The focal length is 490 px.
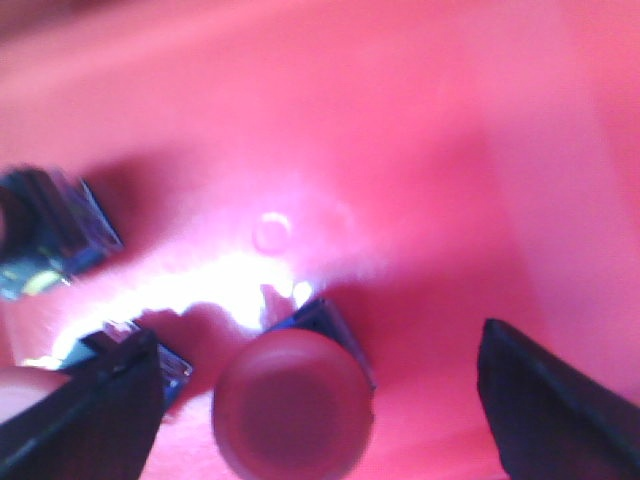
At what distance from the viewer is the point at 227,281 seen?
0.636ft

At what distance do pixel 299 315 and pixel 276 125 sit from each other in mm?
76

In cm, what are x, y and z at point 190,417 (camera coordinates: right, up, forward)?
(-5.2, -7.3, 19.2)

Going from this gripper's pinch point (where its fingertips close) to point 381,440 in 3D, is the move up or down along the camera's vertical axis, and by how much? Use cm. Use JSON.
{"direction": "down", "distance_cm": 4.8}

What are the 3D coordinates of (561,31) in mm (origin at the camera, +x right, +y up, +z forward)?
(91, 76, 189)

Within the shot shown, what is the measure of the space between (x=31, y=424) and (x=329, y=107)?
0.150 m

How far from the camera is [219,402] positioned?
0.389ft

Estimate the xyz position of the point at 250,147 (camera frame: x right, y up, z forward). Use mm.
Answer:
(-29, 33, 197)

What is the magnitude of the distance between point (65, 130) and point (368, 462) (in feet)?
0.588

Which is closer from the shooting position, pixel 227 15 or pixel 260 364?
pixel 260 364

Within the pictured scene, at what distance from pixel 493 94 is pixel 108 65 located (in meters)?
0.155

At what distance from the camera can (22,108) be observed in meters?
0.204

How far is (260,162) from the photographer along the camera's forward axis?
0.196 m

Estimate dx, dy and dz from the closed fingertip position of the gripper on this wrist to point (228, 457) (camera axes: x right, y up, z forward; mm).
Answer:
(-23, -22, 0)

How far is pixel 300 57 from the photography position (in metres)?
0.197

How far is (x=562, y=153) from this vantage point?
0.614 ft

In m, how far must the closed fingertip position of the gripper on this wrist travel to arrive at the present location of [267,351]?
0.014

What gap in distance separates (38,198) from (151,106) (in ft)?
0.192

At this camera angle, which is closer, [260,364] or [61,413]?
[61,413]

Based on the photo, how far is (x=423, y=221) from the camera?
0.623ft

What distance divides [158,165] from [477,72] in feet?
0.432

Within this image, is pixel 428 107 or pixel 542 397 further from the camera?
pixel 428 107

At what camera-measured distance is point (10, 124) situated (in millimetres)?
205

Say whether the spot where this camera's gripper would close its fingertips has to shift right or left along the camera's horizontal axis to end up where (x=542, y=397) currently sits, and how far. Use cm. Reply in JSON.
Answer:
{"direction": "right", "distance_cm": 3.9}

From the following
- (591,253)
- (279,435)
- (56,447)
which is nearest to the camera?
(56,447)

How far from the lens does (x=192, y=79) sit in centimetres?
20.0

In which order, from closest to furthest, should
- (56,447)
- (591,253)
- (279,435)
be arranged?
(56,447) → (279,435) → (591,253)
